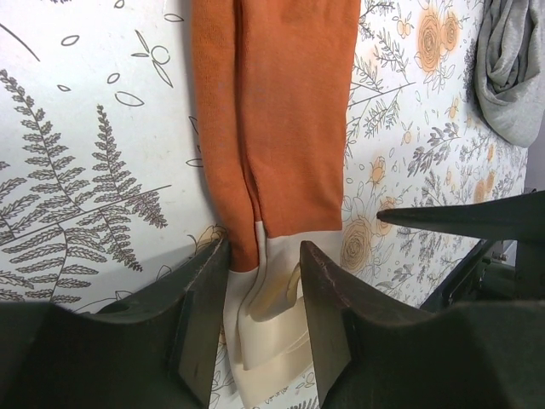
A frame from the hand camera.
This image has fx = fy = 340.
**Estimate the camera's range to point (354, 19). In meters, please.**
About 0.165 meters

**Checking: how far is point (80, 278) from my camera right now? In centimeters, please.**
About 11.4 centimeters

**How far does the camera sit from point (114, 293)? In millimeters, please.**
About 123 millimeters

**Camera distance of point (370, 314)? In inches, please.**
About 2.7 inches

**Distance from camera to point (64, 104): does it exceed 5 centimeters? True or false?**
True

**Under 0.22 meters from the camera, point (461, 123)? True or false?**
False

